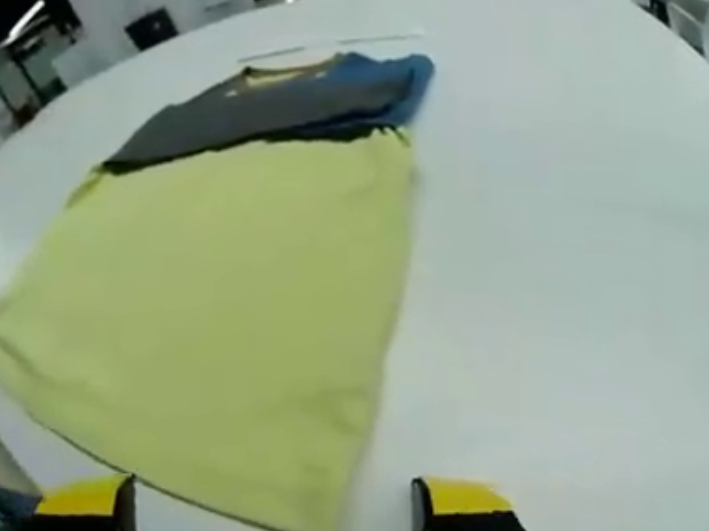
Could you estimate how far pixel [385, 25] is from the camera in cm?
51.1 cm

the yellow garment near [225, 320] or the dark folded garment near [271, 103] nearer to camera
the yellow garment

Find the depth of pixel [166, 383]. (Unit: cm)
16.5 cm

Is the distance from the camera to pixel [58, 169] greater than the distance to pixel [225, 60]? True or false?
false

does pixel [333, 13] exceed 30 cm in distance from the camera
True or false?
true

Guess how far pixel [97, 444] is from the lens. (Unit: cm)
14.5 cm

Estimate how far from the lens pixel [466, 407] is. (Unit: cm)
13.3 cm

